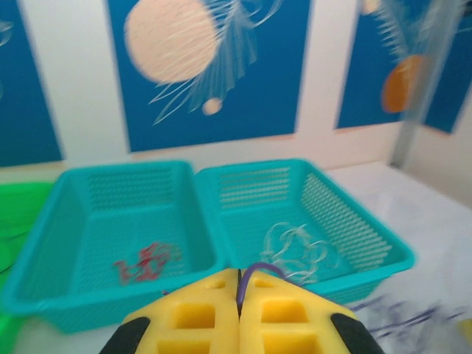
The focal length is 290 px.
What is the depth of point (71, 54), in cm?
50.7
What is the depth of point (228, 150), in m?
0.711
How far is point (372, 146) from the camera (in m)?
0.884
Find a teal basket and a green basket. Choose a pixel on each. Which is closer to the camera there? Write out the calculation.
Teal basket: at (248, 197), depth ≈ 65.2 cm
Green basket: at (22, 199), depth ≈ 55.8 cm
Depths: 55.8 < 65.2
Closer: green basket
